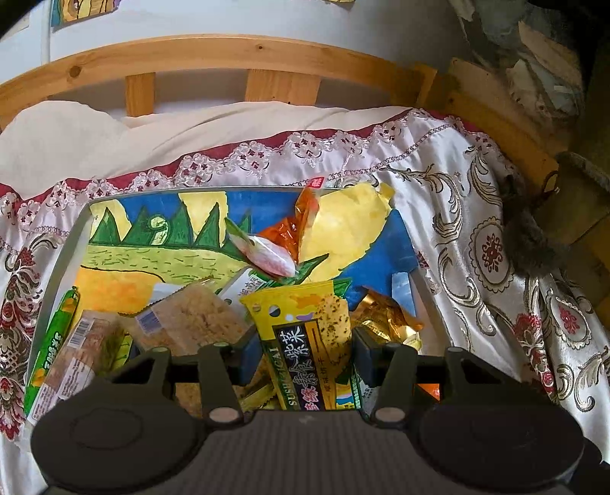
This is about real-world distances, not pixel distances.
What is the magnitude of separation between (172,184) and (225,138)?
0.090 m

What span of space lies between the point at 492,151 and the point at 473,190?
0.090m

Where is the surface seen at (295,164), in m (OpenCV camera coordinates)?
(-0.015, -0.121, 0.329)

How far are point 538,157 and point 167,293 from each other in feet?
1.652

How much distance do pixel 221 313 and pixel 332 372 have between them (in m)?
0.099

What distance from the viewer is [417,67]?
0.420m

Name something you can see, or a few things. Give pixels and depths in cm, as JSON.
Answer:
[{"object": "yellow seaweed-cracker packet", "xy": [305, 339], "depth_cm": 13.4}]

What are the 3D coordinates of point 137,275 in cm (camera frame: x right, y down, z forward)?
(-16.8, 1.1, 24.3)

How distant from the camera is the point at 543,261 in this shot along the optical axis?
211 mm

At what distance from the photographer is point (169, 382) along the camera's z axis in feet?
0.240

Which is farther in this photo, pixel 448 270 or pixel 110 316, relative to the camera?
pixel 448 270

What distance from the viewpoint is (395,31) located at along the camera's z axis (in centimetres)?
38.6

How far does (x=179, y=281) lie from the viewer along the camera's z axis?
24.7 centimetres

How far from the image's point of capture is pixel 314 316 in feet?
0.434

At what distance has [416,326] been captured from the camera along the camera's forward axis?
0.758 ft

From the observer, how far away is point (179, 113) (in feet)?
1.088

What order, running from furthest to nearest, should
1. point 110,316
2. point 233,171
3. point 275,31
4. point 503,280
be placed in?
point 275,31
point 233,171
point 503,280
point 110,316
